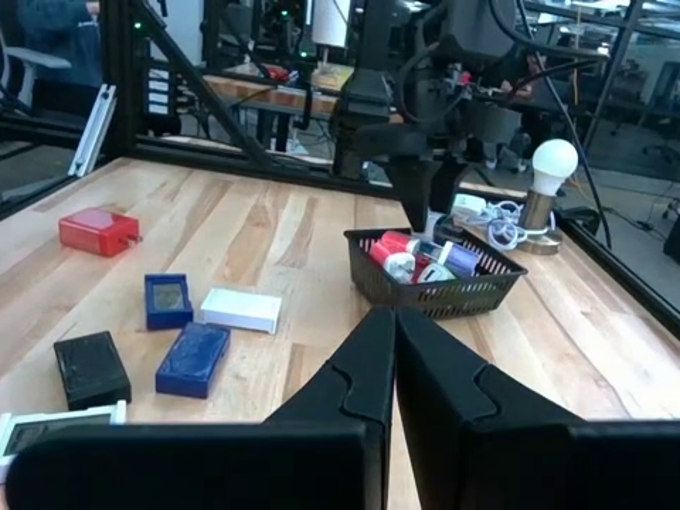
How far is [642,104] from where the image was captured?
401.1cm

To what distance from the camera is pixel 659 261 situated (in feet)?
10.340

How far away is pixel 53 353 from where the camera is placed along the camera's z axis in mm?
329

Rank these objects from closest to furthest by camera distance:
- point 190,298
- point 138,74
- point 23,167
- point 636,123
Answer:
point 190,298 → point 138,74 → point 23,167 → point 636,123

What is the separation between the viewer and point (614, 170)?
4.270 metres

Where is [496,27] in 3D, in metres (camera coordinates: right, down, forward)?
(0.126, -0.183, 0.364)

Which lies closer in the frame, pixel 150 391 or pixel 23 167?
pixel 150 391

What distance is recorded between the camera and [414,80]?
0.433 meters

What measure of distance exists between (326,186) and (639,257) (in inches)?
128.05

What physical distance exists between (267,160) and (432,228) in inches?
14.72

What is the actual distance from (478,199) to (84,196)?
56.1 centimetres

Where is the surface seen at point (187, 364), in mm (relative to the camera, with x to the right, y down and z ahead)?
(-102, 74, 314)

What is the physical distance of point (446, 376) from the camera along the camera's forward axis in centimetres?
7.0

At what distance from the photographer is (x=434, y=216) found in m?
0.494

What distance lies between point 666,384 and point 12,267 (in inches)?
23.37

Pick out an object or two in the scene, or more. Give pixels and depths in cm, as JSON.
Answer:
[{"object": "tray", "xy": [461, 295], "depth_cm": 41.5}]

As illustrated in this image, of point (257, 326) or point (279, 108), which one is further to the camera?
point (279, 108)

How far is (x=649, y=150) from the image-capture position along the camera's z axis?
4.097 metres
